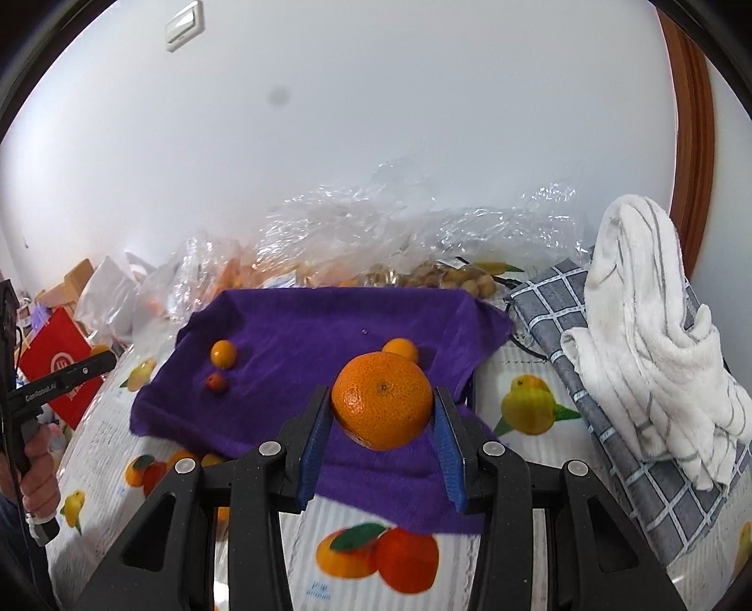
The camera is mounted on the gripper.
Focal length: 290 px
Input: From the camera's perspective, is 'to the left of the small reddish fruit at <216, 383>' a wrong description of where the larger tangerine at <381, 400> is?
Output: Yes.
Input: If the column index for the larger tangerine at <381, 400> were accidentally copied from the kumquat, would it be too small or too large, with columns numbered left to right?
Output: Too small.
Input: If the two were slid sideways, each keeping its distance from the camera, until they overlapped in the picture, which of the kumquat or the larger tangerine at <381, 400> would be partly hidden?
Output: The kumquat.
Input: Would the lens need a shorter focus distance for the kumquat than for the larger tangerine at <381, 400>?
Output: No.
